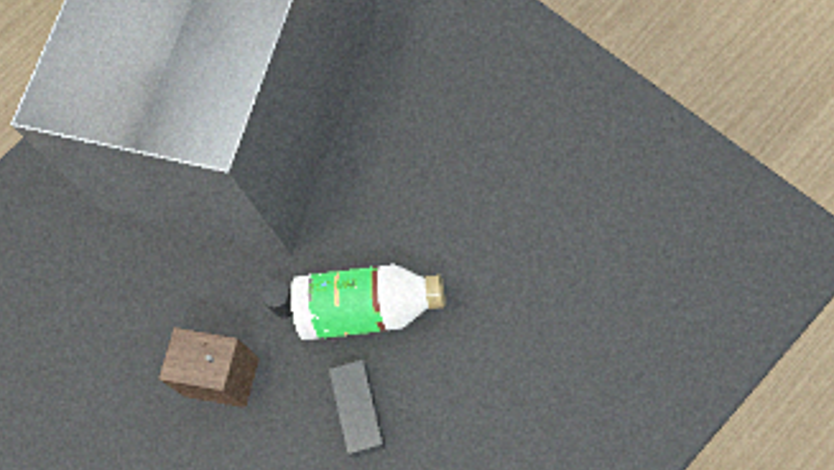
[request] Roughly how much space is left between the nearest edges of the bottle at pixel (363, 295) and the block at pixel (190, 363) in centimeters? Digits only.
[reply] 4.8
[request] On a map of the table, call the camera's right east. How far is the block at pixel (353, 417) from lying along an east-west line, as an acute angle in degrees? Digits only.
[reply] 77
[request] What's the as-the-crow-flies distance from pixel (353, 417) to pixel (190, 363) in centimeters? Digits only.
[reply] 15.0
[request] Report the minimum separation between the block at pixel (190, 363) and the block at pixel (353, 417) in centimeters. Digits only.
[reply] 7.3
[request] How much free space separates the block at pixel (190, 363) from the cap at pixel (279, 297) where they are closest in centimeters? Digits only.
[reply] 4.3
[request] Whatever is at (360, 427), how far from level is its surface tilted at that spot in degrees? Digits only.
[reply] 1
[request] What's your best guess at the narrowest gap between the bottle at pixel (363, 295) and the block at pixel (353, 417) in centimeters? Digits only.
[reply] 2.4
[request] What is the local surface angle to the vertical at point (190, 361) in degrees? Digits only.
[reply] 90
